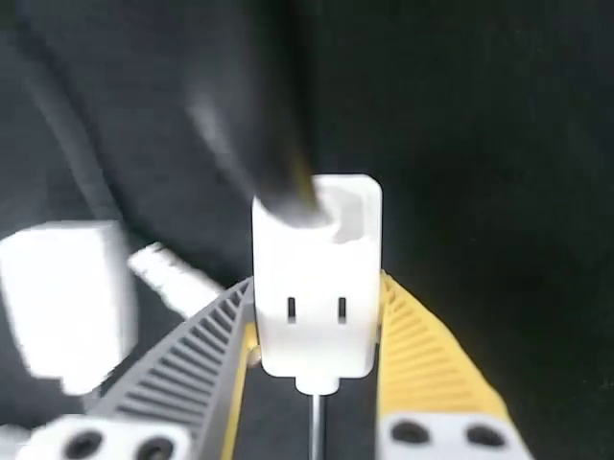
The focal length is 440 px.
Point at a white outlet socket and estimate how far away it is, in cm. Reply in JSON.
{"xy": [318, 287], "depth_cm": 10.9}
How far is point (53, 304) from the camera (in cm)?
14.2
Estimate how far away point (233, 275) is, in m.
0.157
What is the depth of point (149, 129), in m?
0.148
